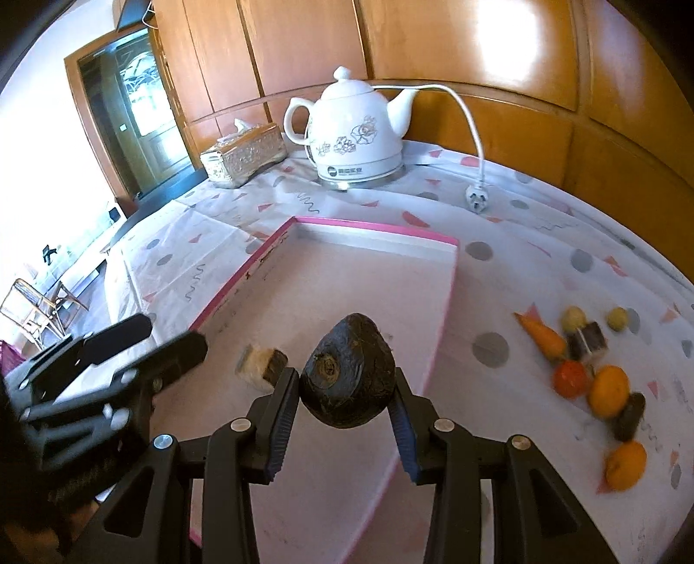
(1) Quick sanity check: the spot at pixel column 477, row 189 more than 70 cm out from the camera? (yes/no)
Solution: no
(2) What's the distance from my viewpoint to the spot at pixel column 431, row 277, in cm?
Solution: Roughly 23.1 cm from the viewpoint.
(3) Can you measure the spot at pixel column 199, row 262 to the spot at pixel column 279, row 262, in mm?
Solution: Close to 135 mm.
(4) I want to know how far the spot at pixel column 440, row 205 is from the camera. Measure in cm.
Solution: I'd say 28.6 cm.
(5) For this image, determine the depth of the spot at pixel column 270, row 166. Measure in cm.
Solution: The depth is 53.5 cm.
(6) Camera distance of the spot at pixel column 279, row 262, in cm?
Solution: About 28.1 cm from the camera.
